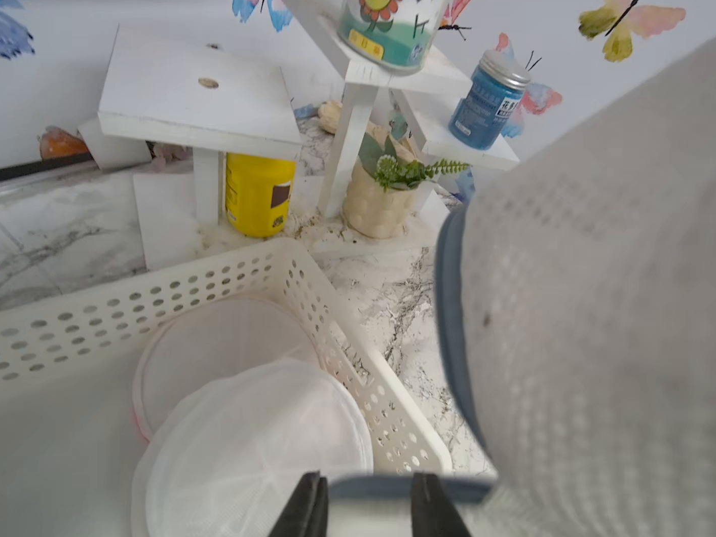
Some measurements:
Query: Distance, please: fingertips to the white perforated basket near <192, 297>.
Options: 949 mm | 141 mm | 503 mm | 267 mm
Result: 267 mm
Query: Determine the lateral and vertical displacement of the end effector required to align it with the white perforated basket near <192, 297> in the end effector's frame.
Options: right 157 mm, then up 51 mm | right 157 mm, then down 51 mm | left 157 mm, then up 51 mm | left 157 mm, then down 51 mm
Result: left 157 mm, then down 51 mm
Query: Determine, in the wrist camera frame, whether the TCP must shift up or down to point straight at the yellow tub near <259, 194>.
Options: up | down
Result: up
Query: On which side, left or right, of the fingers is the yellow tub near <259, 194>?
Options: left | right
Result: left
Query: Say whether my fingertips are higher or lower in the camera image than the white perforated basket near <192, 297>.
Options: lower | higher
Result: lower
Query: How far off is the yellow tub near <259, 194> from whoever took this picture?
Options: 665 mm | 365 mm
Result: 365 mm
